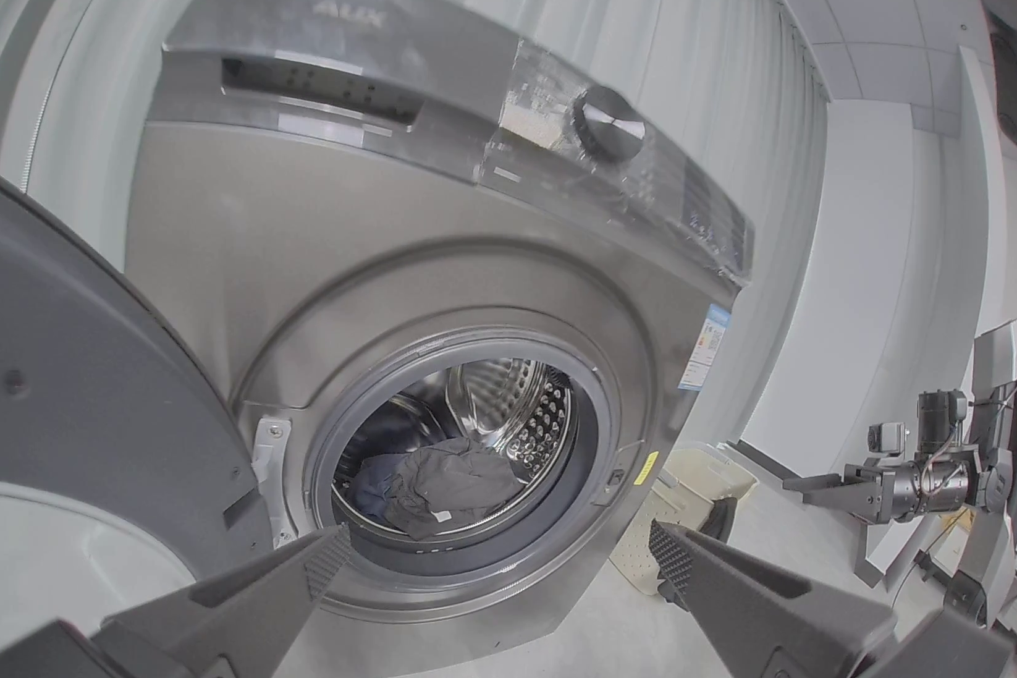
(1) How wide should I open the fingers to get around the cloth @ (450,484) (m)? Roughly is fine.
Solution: 0.12 m
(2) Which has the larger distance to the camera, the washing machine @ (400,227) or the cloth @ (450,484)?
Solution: The cloth
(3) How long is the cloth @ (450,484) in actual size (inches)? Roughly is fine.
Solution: 8 in
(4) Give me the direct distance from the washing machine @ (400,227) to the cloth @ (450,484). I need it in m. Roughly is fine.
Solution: 0.34 m
